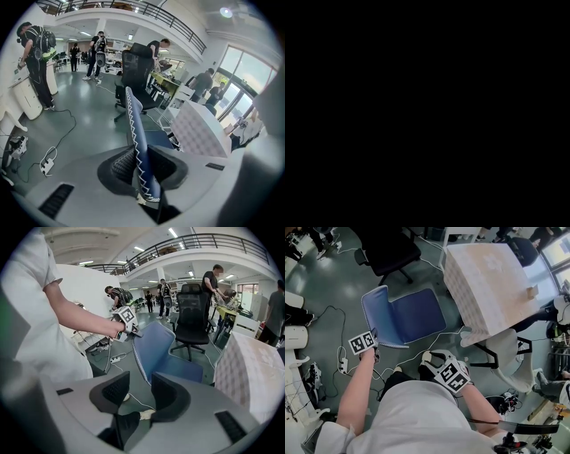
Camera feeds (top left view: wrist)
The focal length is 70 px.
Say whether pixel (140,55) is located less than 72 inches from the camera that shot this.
Yes.
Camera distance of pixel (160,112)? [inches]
That's 66.2 inches.
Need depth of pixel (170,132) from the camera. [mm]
Estimated at 1183 millimeters.
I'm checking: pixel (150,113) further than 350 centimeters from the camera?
No.
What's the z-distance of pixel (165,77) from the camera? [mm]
Around 1548 millimeters.
